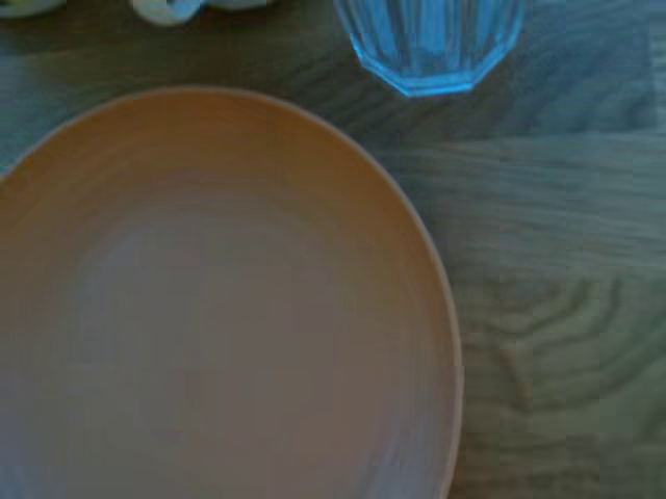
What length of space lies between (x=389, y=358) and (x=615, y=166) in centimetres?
12.0

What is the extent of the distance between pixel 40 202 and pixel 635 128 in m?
0.25

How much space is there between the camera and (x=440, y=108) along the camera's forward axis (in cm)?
27.1

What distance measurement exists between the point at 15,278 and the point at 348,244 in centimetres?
14.5

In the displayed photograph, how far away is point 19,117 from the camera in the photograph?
0.31 m

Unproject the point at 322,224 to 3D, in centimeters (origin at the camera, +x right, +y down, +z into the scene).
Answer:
(-0.8, -1.2, 26.3)

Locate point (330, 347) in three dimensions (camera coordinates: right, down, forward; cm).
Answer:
(-0.5, 3.9, 25.4)

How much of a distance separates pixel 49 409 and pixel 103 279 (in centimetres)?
5.8

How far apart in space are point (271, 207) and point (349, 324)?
0.06 meters

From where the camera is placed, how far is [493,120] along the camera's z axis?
26.6cm

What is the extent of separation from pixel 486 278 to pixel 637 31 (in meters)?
0.12

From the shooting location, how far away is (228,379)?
0.848 feet

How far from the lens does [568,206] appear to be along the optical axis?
255mm

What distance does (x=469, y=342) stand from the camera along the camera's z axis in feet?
0.82

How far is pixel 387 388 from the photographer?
0.25m

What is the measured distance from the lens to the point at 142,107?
0.27 meters

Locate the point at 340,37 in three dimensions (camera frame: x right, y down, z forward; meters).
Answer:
(0.000, -0.099, 0.287)

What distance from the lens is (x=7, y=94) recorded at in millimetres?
311
